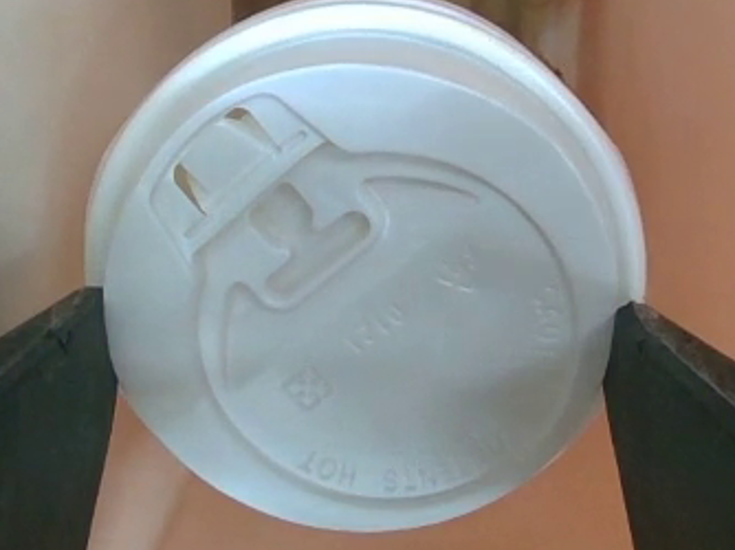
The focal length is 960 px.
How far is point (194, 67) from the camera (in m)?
0.124
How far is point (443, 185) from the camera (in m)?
0.128
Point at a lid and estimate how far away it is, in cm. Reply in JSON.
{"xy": [368, 236], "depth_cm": 13.2}
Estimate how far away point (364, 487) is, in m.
0.140
